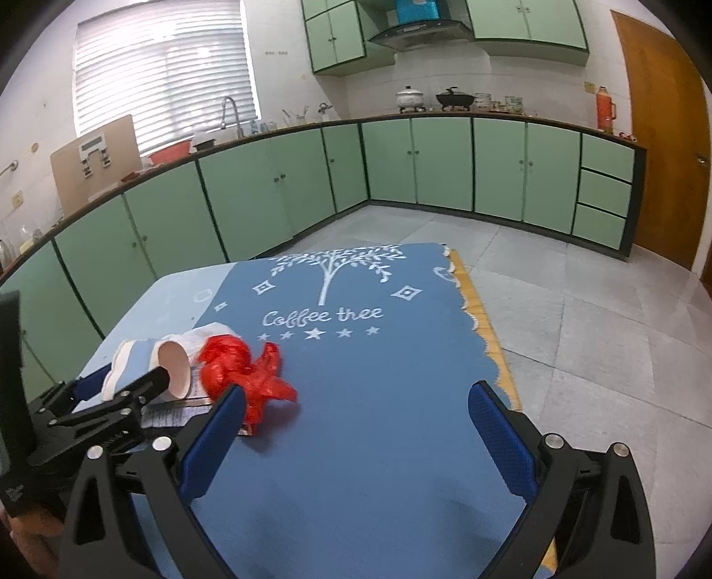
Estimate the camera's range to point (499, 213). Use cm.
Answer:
I'd estimate 167.5 cm.
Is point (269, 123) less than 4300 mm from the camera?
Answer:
yes
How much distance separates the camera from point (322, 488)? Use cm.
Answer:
Its depth is about 14.0 cm.
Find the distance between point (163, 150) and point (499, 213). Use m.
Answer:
Close to 2.085 m.
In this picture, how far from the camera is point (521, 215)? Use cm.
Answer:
Depth: 156.2 cm.
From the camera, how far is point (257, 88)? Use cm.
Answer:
I'd estimate 171.1 cm.
